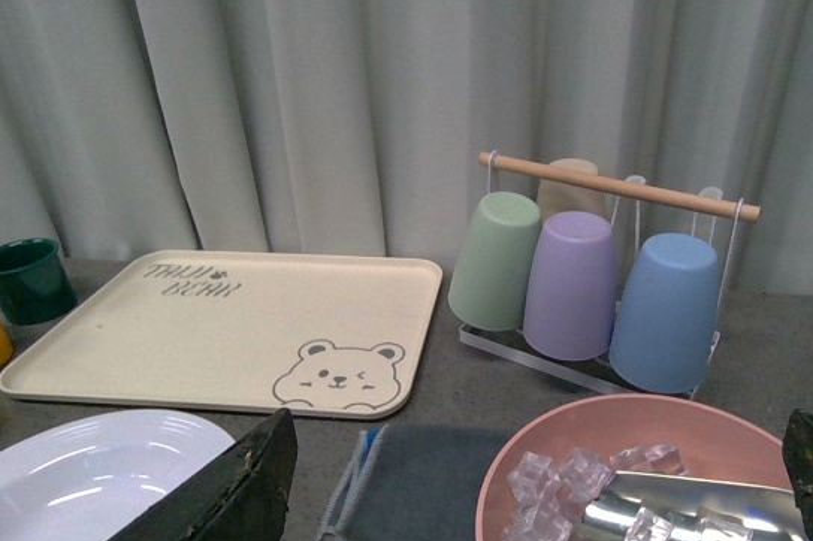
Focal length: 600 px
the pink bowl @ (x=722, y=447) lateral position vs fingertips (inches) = right: 5.7
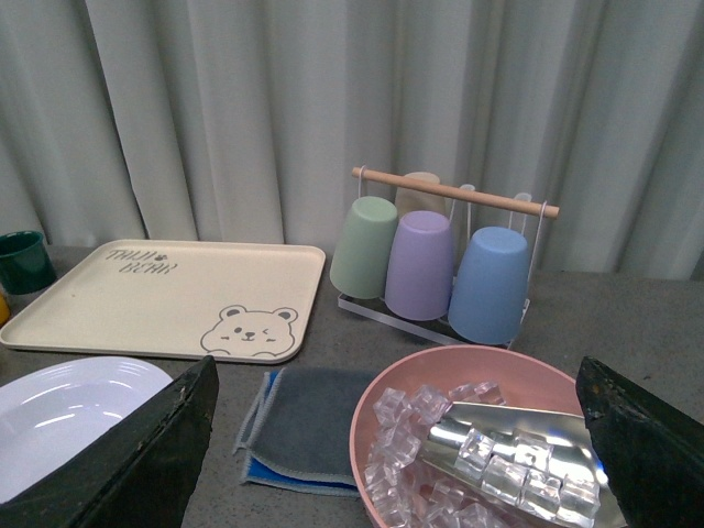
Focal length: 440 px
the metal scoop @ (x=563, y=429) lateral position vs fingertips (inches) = right: 5.5
